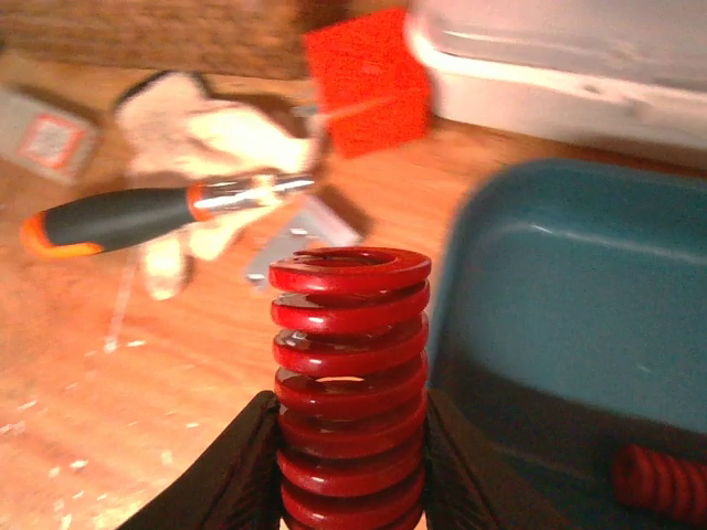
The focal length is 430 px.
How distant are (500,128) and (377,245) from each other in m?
0.108

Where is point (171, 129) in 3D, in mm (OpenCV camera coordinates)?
(-128, -95, 306)

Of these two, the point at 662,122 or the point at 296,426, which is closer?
the point at 296,426

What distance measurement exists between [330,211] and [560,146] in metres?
0.151

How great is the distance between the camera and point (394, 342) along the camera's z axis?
0.079 metres

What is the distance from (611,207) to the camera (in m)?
0.222

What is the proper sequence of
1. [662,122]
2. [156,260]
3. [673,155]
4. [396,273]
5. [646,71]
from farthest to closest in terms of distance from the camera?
[156,260], [673,155], [662,122], [646,71], [396,273]

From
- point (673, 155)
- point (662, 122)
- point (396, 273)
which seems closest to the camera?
point (396, 273)

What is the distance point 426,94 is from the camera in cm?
23.4

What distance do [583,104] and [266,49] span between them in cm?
18.5

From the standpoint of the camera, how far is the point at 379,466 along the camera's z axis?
0.256 ft

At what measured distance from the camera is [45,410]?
0.292 meters

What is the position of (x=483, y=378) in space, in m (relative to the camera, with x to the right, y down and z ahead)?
(0.078, 0.067, 0.249)

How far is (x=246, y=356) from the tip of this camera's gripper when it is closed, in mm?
195

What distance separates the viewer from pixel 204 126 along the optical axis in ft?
0.954

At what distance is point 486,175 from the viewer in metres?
0.274

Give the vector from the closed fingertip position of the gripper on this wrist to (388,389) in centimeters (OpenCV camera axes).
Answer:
(0.6, -1.0, -1.8)

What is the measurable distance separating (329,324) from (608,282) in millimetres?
231

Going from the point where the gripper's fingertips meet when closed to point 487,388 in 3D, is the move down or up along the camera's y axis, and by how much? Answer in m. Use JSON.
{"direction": "down", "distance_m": 0.039}

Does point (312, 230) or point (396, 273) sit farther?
point (312, 230)

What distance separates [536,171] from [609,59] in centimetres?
5.6

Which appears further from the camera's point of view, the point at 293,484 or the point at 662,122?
the point at 662,122

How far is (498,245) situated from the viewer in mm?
261

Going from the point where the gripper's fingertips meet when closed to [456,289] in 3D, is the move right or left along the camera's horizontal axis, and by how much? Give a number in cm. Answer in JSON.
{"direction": "right", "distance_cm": 6.2}

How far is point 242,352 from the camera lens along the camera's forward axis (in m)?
0.278

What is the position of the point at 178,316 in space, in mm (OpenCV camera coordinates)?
(-116, 36, 290)

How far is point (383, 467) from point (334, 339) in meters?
0.025
